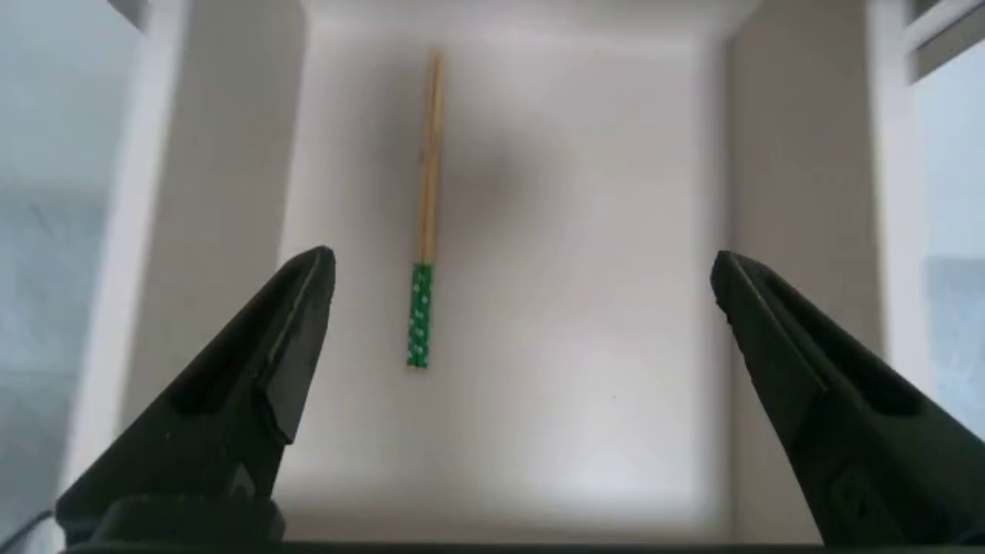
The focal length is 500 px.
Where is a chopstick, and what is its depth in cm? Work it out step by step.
Position in the image: (419, 330)
Edge pixels: (417, 370), (438, 50)
Size in the image = sqrt((438 - 417)**2 + (370 - 50)**2) = 321 px
Real size ~ 23.4 cm
Depth = focal length * real size / size in the image = 500 * 23.4 / 321 = 36.4 cm
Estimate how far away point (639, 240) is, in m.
0.366
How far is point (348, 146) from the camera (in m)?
0.370
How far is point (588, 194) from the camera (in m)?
0.369
